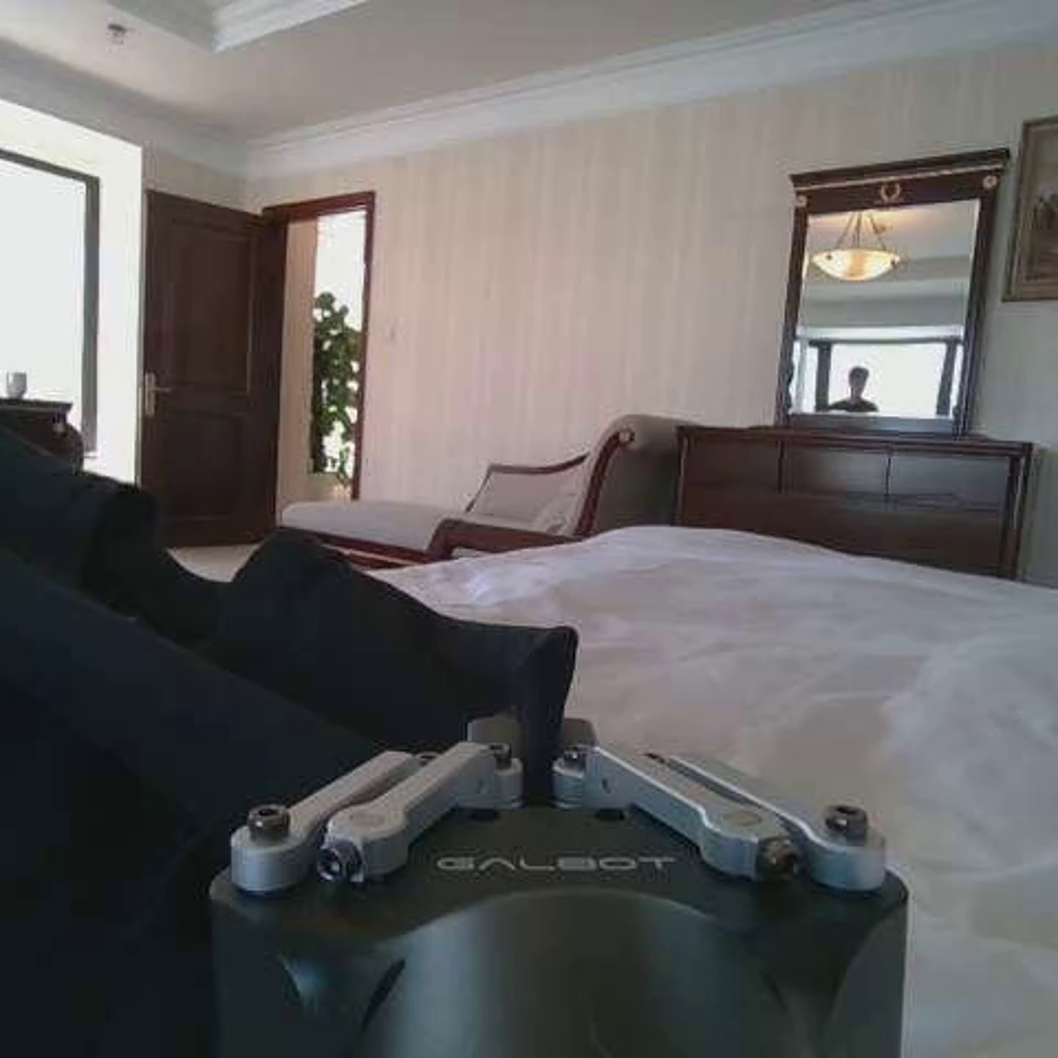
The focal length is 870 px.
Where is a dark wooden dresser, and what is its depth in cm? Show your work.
Position in the image: (931, 501)
Opposite edges: (682, 468), (1023, 511)
Size in the image = sqrt((1023 - 682)**2 + (511 - 468)**2) = 344 px
Real size ~ 111.1 cm
Depth = focal length * real size / size in the image = 870 * 111.1 / 344 = 281.0 cm
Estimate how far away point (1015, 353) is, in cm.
300.8
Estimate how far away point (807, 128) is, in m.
3.380
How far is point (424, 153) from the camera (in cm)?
452.3
